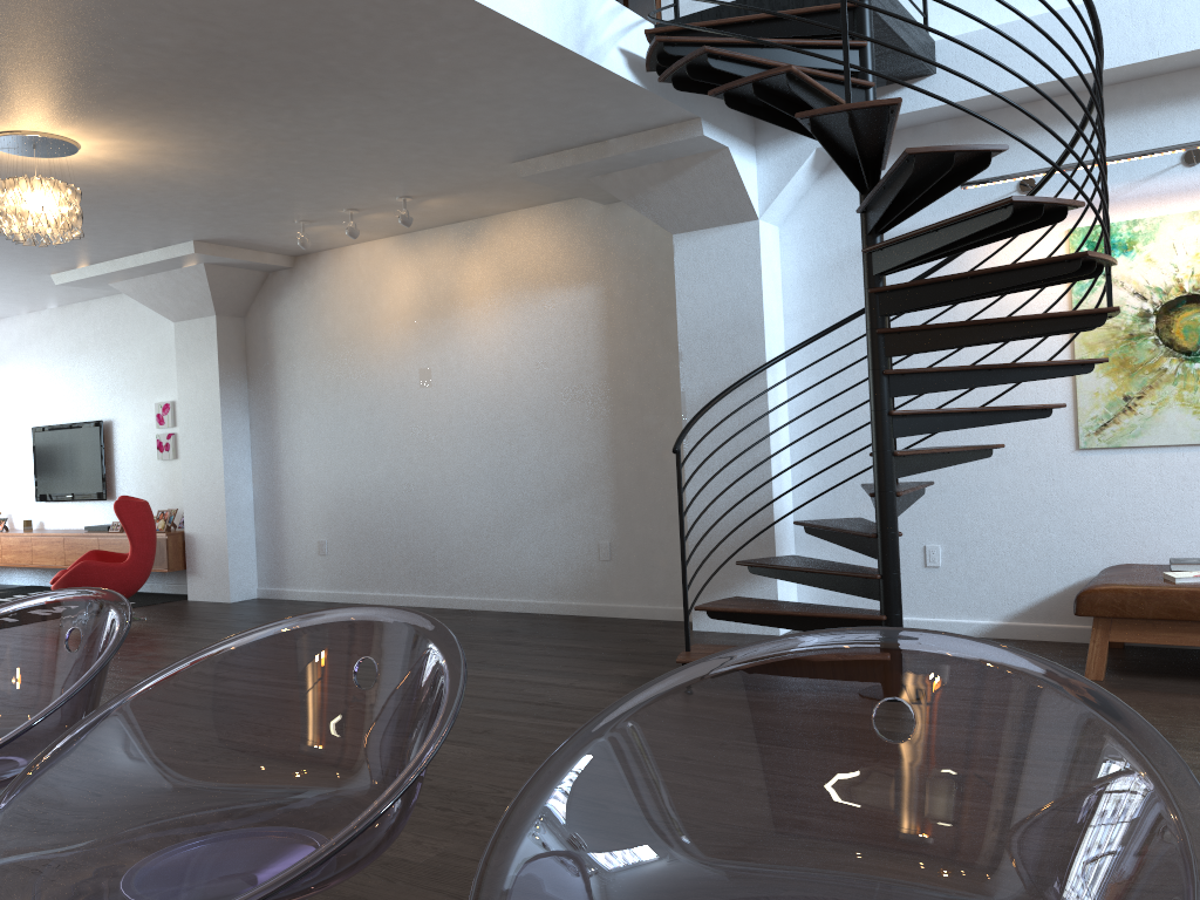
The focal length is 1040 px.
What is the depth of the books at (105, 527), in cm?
1041.9
